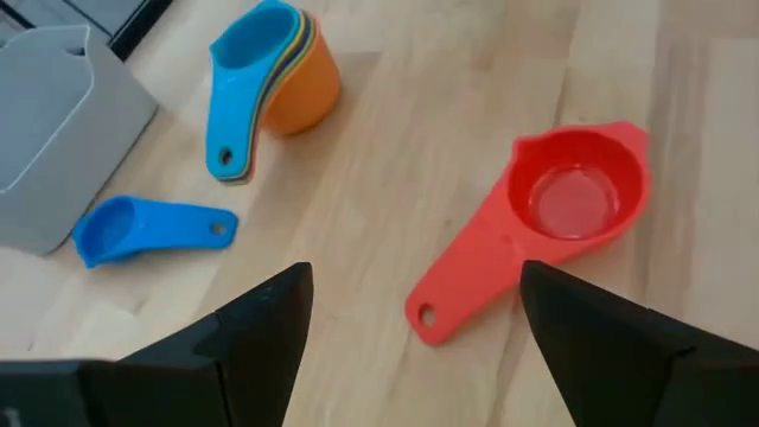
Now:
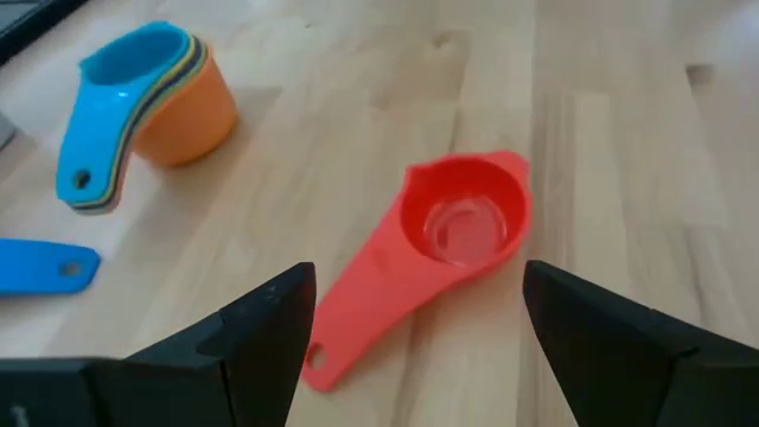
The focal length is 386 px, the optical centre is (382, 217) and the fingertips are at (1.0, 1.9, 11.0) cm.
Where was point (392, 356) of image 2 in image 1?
[496, 317]
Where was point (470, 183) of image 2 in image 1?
[581, 154]
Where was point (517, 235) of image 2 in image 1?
[629, 213]
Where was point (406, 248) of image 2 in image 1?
[512, 221]
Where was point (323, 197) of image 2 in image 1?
[427, 164]
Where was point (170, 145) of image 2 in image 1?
[287, 117]
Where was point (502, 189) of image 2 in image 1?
[615, 161]
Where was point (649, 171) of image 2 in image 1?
out of view
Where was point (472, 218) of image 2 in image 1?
[584, 189]
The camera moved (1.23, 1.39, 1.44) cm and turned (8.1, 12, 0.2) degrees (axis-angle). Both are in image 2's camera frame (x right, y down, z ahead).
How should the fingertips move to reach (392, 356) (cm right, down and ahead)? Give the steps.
Match in image 1: (496, 317)
Lens distortion: small
Corrected for the turn = (496, 317) rotated by (-8.1, -12, -0.2) degrees = (416, 372)
Parallax in x = 416 - 392 = 24 px
Pixels from centre = 416 - 382 = 34 px
Depth = (focal length * move right - pixels from centre * move ahead) / parallax = (386 * 1.23 - 34 * 1.44) / 24 = (474.78 - 48.96) / 24 = 425.82 / 24 = 17.7 cm
Right of the camera = (x - centre x) * depth / focal length = (392 - 382) * 17.7 / 386 = 0.5 cm
Down from the camera = (y - centre y) * depth / focal length = (356 - 217) * 17.7 / 386 = 6.4 cm
From the fingertips = (right, down, depth) - fingertips = (0.5, 6.4, 17.7) - (1.0, 1.9, 11.0) = (-0.5, 4.5, 6.7) cm
Would closing now pinch that exact spot? no
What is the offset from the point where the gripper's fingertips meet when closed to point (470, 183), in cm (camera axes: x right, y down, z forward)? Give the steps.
Match in image 1: (581, 154)
Lens distortion: small
Corrected for the turn = (581, 154) rotated by (-8.1, -12, -0.2) degrees = (485, 212)
Parallax in y = 212 - 183 = 29 px
Pixels from centre = 212 - 217 = -5 px
Depth = (focal length * move down - pixels from centre * move ahead) / parallax = (386 * 1.39 - (-5) * 1.44) / 29 = (536.54 - (-7.2)) / 29 = 543.74 / 29 = 18.7 cm
Right of the camera = (x - centre x) * depth / focal length = (470 - 382) * 18.7 / 386 = 4.3 cm
Down from the camera = (y - centre y) * depth / focal length = (183 - 217) * 18.7 / 386 = -1.6 cm
From the fingertips = (right, down, depth) - fingertips = (4.3, -1.6, 18.7) - (1.0, 1.9, 11.0) = (3.3, -3.5, 7.7) cm
Would closing now pinch that exact spot? no
